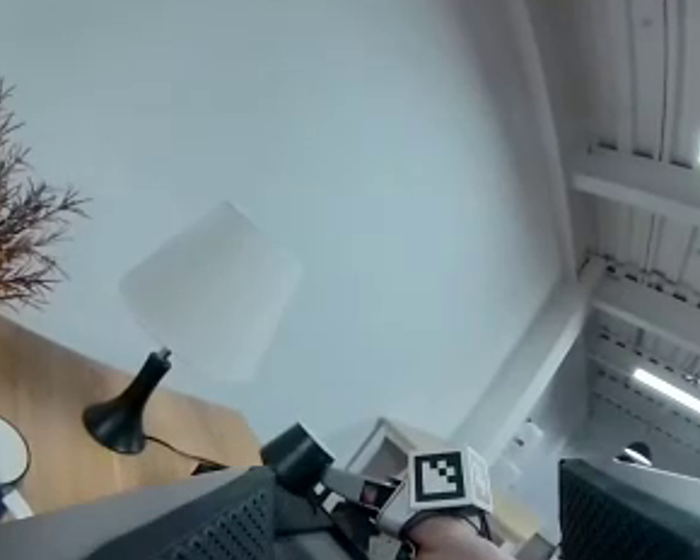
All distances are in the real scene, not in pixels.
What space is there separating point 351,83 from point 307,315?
834mm

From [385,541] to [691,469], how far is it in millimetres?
5007

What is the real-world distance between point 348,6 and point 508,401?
2461 millimetres

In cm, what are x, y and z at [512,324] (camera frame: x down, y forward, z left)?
(31.6, 234.2, -111.9)

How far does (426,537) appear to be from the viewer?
31.0 centimetres

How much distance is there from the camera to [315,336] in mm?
1421

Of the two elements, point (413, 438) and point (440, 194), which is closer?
point (440, 194)

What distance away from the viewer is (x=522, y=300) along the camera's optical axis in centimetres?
230.4

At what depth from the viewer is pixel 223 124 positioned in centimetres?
97.8

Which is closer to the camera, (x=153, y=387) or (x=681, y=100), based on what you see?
(x=153, y=387)

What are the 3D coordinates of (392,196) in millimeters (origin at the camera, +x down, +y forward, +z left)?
(-328, 1396, -161)

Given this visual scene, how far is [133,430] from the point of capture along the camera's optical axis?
0.472m

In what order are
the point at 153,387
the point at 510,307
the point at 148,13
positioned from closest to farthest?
1. the point at 153,387
2. the point at 148,13
3. the point at 510,307

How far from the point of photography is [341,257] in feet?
4.482

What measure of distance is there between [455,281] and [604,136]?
1405 millimetres

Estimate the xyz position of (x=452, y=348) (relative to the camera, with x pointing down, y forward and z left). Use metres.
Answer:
(0.399, 2.003, -0.580)

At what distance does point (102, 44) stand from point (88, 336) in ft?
2.539

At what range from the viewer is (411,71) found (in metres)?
1.230

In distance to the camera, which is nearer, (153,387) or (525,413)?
(153,387)

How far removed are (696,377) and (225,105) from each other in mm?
4410

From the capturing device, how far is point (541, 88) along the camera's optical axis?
153.2cm

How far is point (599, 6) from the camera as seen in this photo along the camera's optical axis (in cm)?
128.2

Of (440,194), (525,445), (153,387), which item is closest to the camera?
(153,387)
